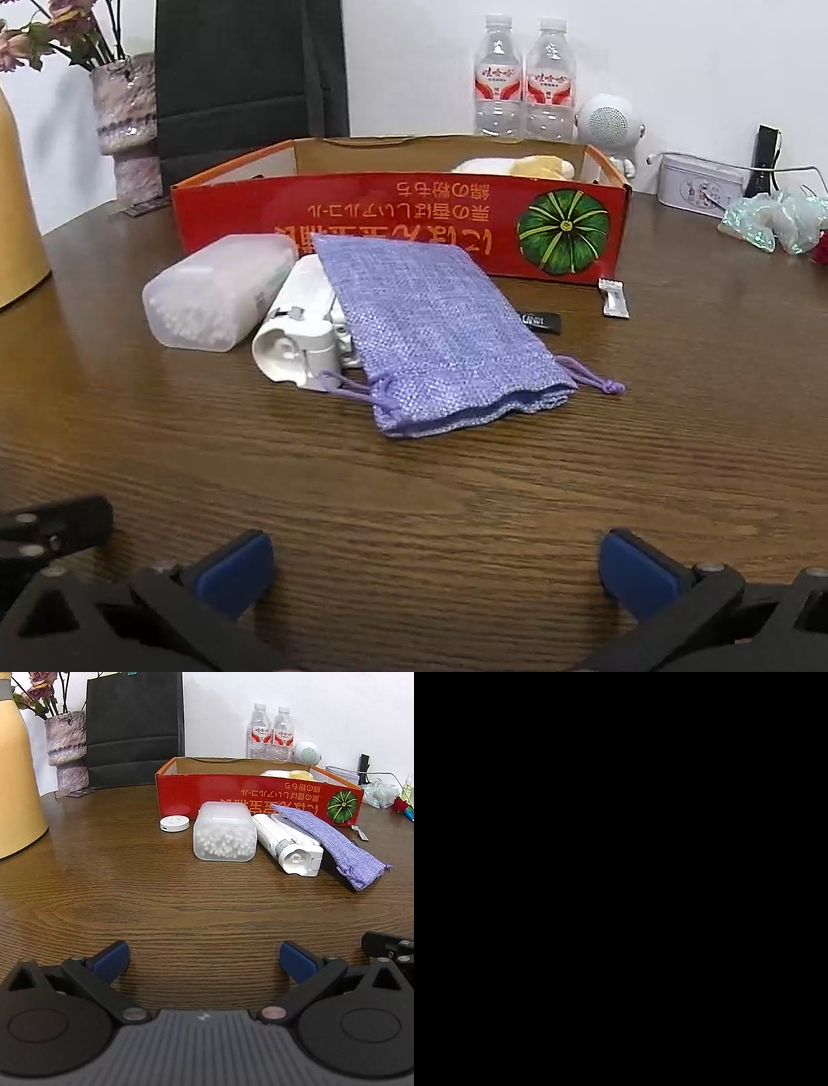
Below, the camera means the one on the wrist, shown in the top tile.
Operator: distance from camera to point (x=492, y=558)? Answer in cm. Roughly is fine. Number only.
Robot: 14
Operator: What's the depth of point (x=91, y=434) in this frame? Answer in cm. Roughly is fine. Number only.
Robot: 20
Operator: Which is further off, point (x=627, y=9) or point (x=824, y=498)?
Robot: point (x=627, y=9)
Operator: Let me know the depth of point (x=631, y=153). Answer in cm. Roughly is fine. Number only.
Robot: 55
